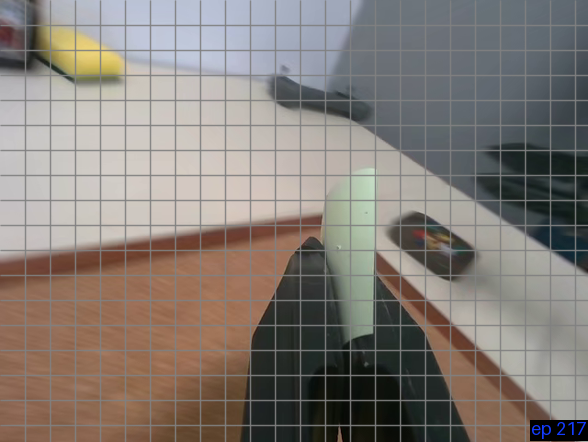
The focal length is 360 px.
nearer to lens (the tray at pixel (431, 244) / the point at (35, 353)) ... point at (35, 353)
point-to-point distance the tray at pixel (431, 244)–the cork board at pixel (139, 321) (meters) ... 0.32
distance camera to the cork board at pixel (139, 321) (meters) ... 0.20
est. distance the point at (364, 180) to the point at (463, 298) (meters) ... 0.34
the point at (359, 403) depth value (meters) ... 0.06
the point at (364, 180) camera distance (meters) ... 0.08
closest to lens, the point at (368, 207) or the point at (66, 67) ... point at (368, 207)
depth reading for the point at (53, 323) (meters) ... 0.18
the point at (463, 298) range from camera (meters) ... 0.36
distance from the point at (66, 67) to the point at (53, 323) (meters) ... 0.38
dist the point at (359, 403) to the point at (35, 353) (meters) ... 0.17
